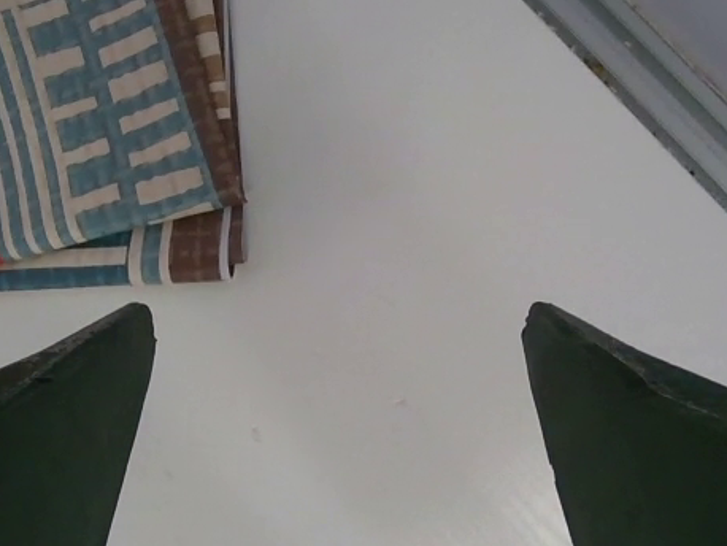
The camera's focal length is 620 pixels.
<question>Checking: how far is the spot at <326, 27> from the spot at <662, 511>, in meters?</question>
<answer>0.272</answer>
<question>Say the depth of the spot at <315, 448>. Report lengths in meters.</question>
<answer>0.298</answer>
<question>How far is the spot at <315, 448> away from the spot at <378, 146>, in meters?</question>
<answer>0.148</answer>
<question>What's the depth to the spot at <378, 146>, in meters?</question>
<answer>0.301</answer>
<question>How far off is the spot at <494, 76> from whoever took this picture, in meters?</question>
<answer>0.300</answer>
